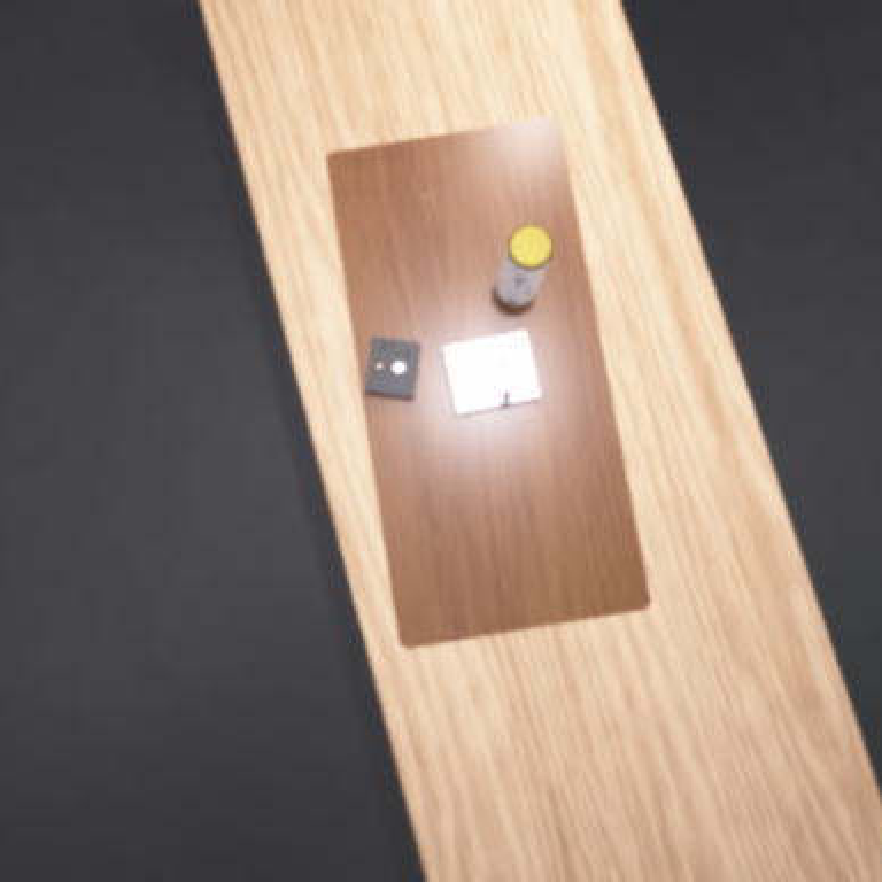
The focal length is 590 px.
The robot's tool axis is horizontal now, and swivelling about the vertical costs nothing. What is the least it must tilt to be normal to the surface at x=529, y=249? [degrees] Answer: 89
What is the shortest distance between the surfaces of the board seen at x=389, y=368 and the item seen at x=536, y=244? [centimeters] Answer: 12.6
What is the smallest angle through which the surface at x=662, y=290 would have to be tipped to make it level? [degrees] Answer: 0
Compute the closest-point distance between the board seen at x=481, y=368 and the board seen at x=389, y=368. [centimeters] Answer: 3.1
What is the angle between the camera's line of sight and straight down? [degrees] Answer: 5
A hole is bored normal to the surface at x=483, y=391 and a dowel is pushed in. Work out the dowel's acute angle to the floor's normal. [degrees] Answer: 0
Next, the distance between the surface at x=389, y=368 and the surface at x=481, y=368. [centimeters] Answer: 12.1
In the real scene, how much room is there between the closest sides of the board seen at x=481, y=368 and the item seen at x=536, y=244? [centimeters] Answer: 3.8
